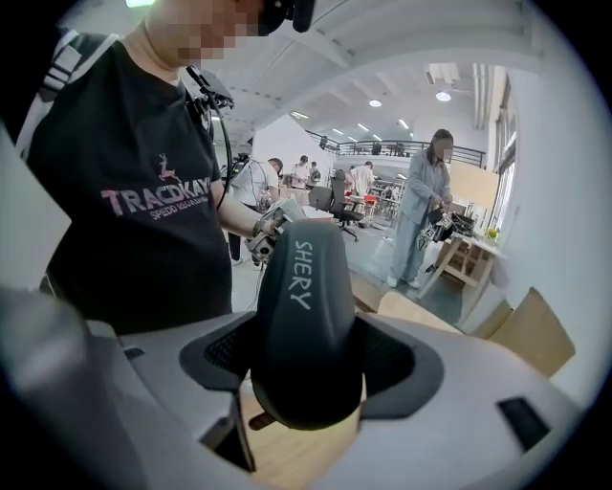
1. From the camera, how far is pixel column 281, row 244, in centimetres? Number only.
11.1
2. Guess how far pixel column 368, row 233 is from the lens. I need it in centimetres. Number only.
245.2
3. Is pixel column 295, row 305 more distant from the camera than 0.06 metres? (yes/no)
yes
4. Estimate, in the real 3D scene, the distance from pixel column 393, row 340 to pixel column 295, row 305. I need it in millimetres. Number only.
62
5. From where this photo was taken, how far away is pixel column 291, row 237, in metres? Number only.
0.111
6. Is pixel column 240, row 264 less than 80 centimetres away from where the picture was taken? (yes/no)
no
